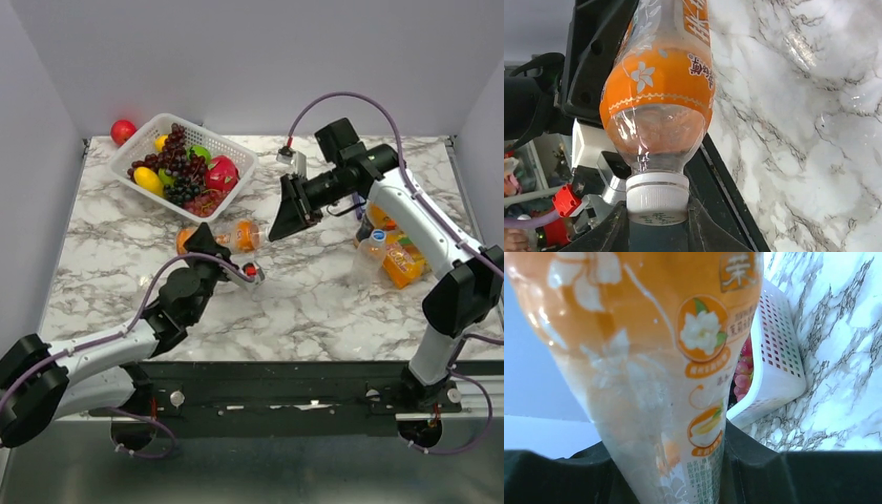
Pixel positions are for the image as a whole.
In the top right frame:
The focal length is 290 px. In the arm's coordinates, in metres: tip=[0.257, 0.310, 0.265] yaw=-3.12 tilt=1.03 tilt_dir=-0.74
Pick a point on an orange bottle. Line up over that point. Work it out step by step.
Orange bottle: pixel (660, 83)
Where the gripper would land: (848, 147)
Gap right in the image: about 0.010 m, ignoring height (the point only appears left of the landing spot because of the viewpoint)
Gap up in the image: about 0.059 m
Image right, in the arm's axes = (cos(yaw), sin(yaw)) = (cos(-3.12), sin(-3.12)) = (-1.000, -0.022)
Image up, in the arm's axes = (-sin(yaw), cos(yaw)) = (0.022, -1.000)
Move = gap right * image right + gap up * image up = 0.010 * (-1.000, -0.022) + 0.059 * (0.022, -1.000) = (-0.009, -0.059) m
Goal = tip + move = (0.257, 0.310) + (-0.009, -0.059) = (0.248, 0.251) m
Distance to move = sqrt((-0.009)^2 + (-0.059)^2) = 0.060 m
Lined up before moving (within 0.02 m)? 0.060 >= 0.02, so no
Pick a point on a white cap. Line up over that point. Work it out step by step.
White cap: pixel (657, 201)
Where the gripper would land: (848, 147)
Gap right in the image: about 0.017 m, ignoring height (the point only appears left of the landing spot because of the viewpoint)
Gap up in the image: about 0.010 m, ignoring height (the point only appears below the landing spot because of the viewpoint)
Image right, in the arm's axes = (cos(yaw), sin(yaw)) = (cos(-3.12), sin(-3.12)) = (-1.000, -0.022)
Image up, in the arm's axes = (-sin(yaw), cos(yaw)) = (0.022, -1.000)
Move = gap right * image right + gap up * image up = 0.017 * (-1.000, -0.022) + 0.010 * (0.022, -1.000) = (-0.017, -0.010) m
Goal = tip + move = (0.257, 0.310) + (-0.017, -0.010) = (0.240, 0.300) m
Distance to move = sqrt((-0.017)^2 + (-0.010)^2) = 0.01972 m
Lined up before moving (within 0.02 m)? 0.01972 < 0.02, so yes
